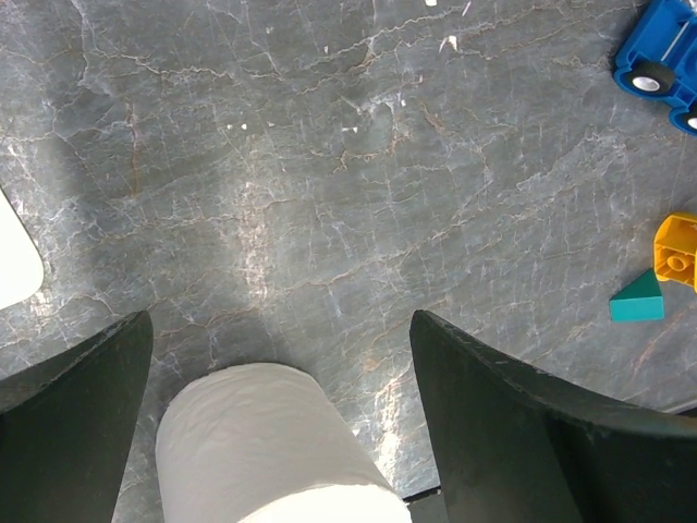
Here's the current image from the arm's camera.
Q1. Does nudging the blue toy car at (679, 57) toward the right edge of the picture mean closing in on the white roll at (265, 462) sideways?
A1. no

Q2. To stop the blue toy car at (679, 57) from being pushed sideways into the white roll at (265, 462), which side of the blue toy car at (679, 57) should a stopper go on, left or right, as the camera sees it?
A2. left

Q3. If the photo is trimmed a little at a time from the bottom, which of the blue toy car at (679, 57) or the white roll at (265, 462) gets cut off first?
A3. the white roll

